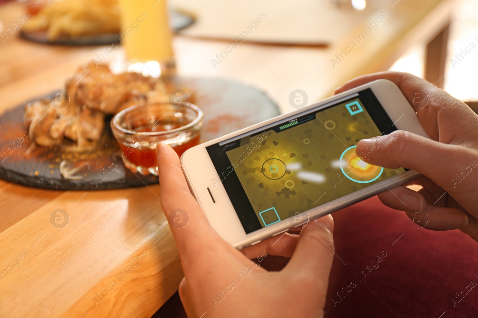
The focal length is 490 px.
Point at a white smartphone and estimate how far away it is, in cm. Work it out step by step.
Position in the image: (297, 163)
Endpoints: (202, 205), (414, 114)
Size in pixels = √((414 - 202)² + (205 - 114)²) = 231 px
Real size ≈ 11.3 cm
Depth = focal length × real size / size in pixels = 490 × 11.3 / 231 = 24.0 cm
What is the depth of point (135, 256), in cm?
21.4
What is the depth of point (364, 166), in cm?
24.2
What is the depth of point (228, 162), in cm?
23.8
